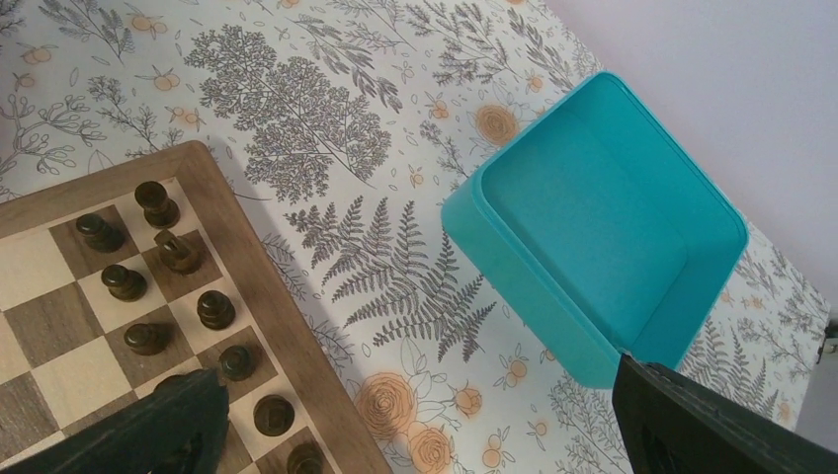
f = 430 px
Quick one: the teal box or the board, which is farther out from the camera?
The teal box.
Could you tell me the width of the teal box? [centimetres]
19.9 cm.
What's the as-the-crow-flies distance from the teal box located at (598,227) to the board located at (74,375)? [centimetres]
36.1 cm.
